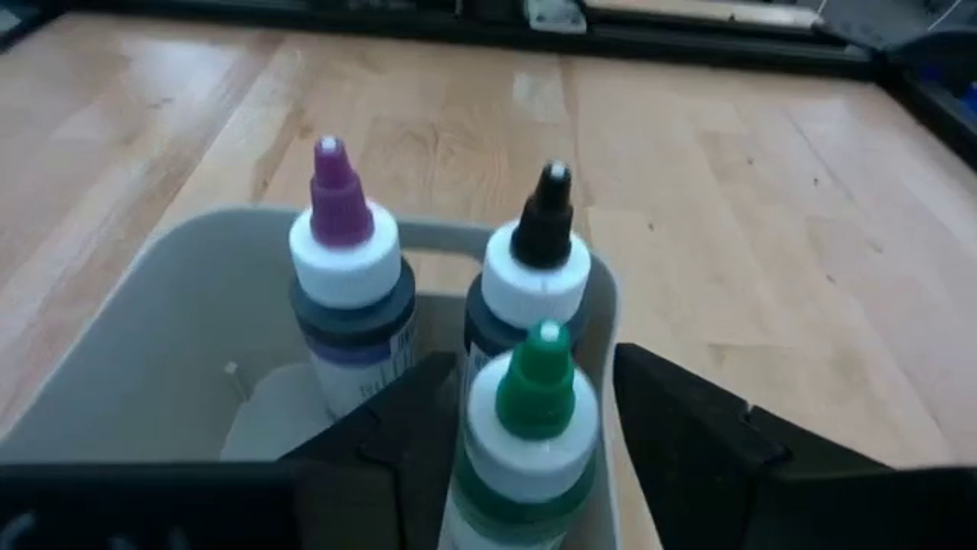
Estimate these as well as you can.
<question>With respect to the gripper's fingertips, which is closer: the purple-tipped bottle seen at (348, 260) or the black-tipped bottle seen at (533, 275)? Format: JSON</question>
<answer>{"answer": "black-tipped bottle"}</answer>
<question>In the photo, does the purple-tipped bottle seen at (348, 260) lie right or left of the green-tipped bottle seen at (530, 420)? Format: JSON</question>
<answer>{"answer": "left"}</answer>
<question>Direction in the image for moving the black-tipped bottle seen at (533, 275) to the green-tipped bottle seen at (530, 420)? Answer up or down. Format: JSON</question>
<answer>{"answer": "down"}</answer>
